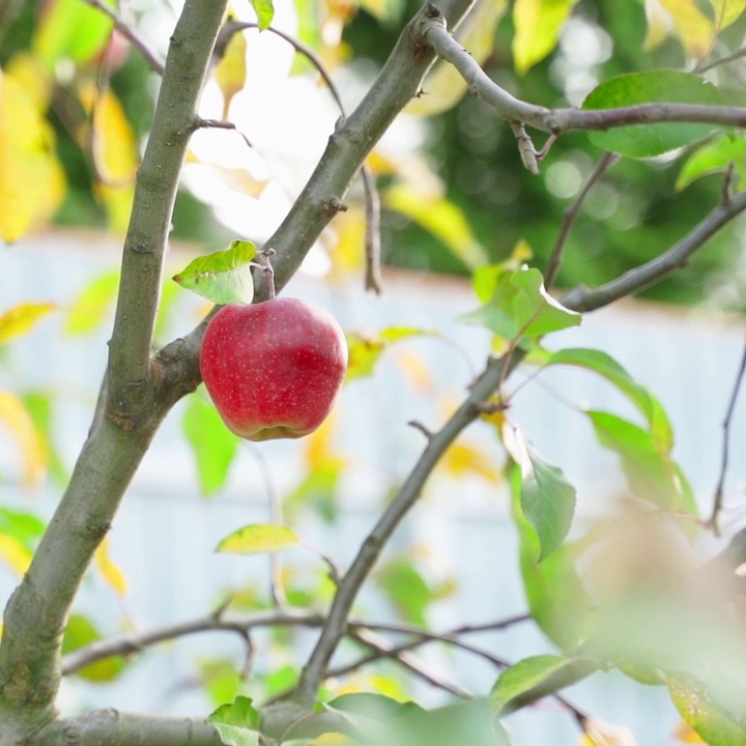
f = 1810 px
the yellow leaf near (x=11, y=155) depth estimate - 107.8 cm
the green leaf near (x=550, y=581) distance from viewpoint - 94.2 cm
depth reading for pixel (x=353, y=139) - 76.4 cm
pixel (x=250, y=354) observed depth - 76.8 cm
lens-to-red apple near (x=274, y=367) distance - 77.4 cm
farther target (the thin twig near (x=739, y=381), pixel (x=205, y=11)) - the thin twig near (x=739, y=381)
